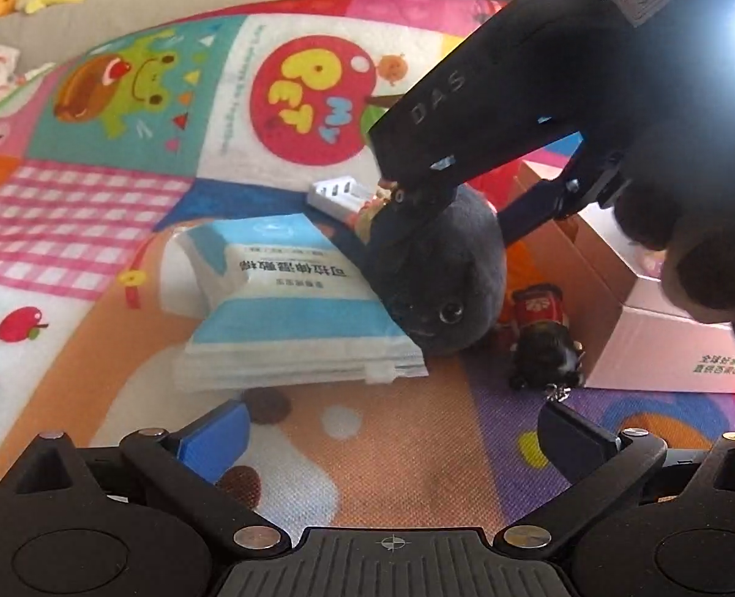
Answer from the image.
I'd like the distance from the camera to pixel (x=218, y=438). Tell me briefly. -> 11.9 centimetres from the camera.
Give me the range from the camera to pixel (x=338, y=263). Answer in a sentence. -> It's 20.7 centimetres away.
am i right that pixel (x=591, y=595) is further from camera than pixel (x=429, y=19)
(Y/N) -> N
What's the distance from my viewpoint to pixel (x=473, y=18)? Answer in a sentence. -> It's about 41.0 centimetres away.
Which is the more faraway one, pixel (x=401, y=232) or pixel (x=253, y=93)? Answer in a sentence. -> Pixel (x=253, y=93) is further.
